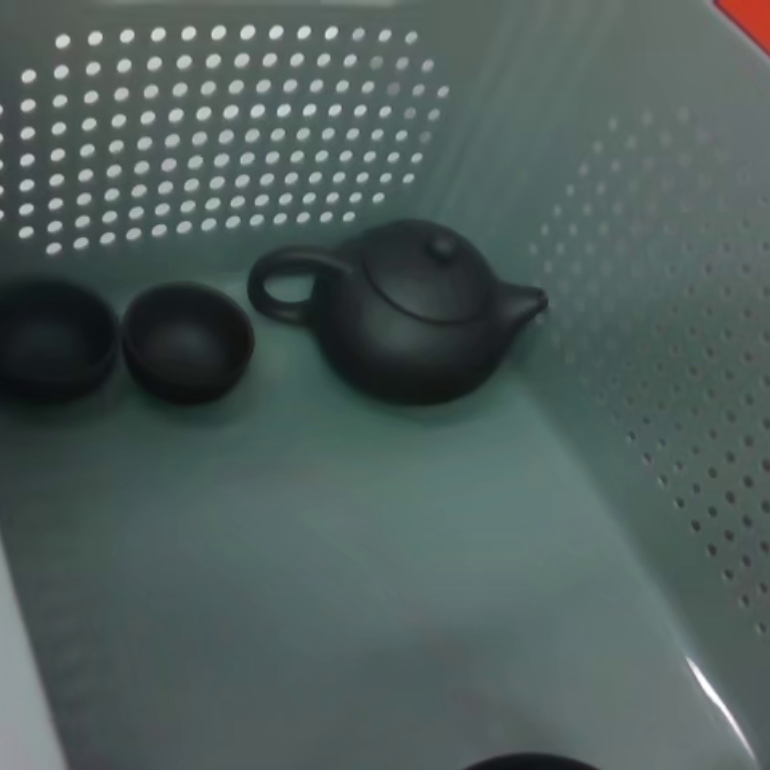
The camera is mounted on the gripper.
Could you tell me whether the dark teapot @ [408, 312] would fit into a gap 100 millimeters wide? Write 1 for yes and 0 for no.
1
Give me the depth of the dark teapot @ [408, 312]. In millimetres, please.
362
